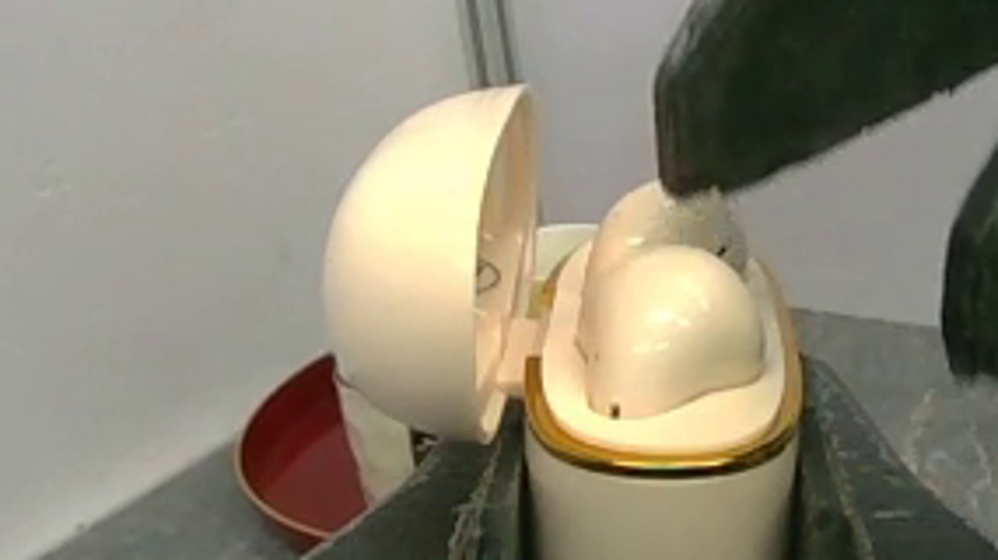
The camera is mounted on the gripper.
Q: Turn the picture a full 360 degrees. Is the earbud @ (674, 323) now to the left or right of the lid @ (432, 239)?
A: right
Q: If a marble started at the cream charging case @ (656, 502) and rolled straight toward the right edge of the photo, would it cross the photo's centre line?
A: no
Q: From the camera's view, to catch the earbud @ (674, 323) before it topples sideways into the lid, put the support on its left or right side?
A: left
